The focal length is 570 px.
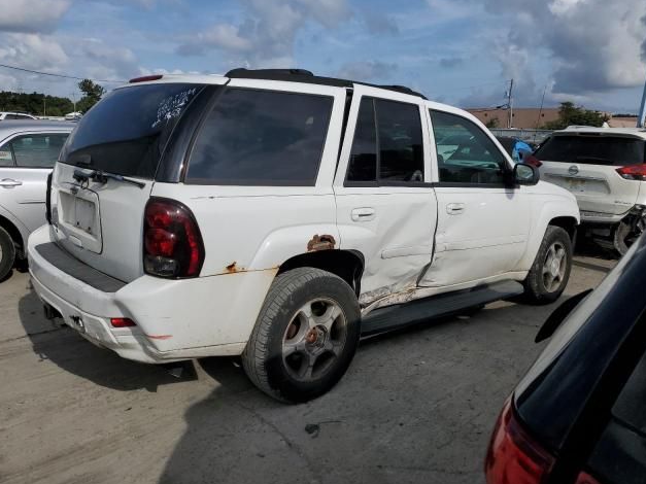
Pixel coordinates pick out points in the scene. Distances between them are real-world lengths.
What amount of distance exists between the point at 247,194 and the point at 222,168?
0.63ft

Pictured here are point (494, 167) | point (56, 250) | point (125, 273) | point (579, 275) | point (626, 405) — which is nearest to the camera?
point (626, 405)

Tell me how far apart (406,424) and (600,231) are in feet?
18.1

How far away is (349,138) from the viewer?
3593mm

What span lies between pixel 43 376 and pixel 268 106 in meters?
2.31

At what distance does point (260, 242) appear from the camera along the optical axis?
9.97ft

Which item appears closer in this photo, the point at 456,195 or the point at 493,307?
the point at 456,195

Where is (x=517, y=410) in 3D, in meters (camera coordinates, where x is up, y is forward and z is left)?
(-0.38, 1.29, -0.44)

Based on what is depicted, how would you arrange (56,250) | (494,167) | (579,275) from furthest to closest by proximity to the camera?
(579,275) > (494,167) > (56,250)

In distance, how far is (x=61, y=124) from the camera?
644cm

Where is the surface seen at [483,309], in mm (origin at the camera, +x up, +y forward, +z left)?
(-643, 5402, -1533)

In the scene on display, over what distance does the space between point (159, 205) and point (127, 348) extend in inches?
30.3

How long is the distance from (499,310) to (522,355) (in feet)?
3.66

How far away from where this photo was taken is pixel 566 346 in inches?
50.3

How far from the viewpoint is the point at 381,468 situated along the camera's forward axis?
285 cm

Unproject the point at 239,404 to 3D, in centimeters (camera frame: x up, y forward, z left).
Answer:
(-99, 344, 51)

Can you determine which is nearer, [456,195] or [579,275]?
[456,195]

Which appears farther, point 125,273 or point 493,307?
point 493,307

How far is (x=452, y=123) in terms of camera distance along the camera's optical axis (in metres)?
4.43

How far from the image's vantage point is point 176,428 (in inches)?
124

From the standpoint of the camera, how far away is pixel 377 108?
382 centimetres

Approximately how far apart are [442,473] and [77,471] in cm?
180

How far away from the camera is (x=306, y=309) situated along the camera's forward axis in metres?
3.31
